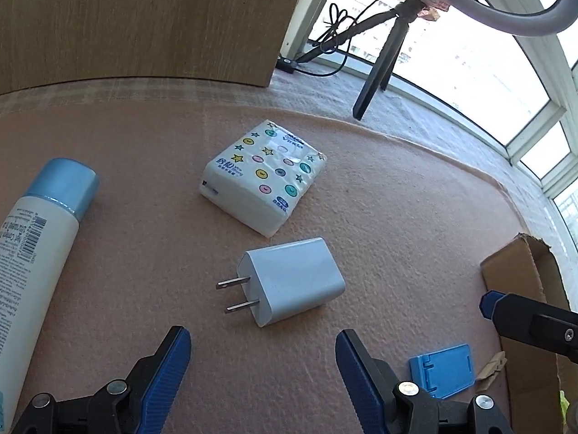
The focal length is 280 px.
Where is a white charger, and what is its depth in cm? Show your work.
Location: (285, 281)
Endpoints: (266, 247), (292, 315)
Size in pixels = sqrt((292 - 266)**2 + (315 - 247)**2) = 73 px
Actual size ~ 3.5 cm
Depth = focal length * actual size / size in pixels = 280 * 3.5 / 73 = 13.4 cm
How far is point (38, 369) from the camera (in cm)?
9.3
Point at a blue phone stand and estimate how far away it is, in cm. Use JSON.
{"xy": [442, 370], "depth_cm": 15.6}
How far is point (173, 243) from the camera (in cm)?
14.7
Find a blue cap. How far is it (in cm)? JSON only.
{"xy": [63, 185], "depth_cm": 11.1}
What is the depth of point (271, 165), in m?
0.158
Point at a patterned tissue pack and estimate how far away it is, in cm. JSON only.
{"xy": [265, 181], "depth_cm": 15.0}
